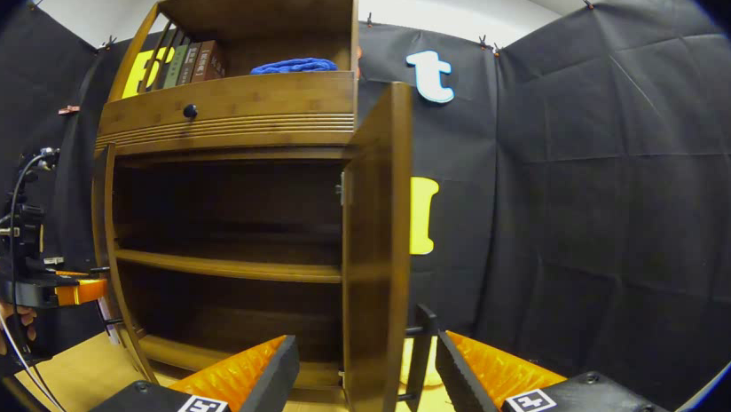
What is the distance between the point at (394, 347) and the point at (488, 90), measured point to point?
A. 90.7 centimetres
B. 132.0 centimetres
B
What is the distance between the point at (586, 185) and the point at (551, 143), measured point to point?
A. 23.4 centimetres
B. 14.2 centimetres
A
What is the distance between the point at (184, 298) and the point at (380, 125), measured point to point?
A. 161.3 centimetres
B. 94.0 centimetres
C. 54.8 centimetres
B
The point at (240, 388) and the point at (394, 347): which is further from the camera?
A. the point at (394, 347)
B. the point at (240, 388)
A
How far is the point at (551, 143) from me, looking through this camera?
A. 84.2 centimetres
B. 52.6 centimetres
A
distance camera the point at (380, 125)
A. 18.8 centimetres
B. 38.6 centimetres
A
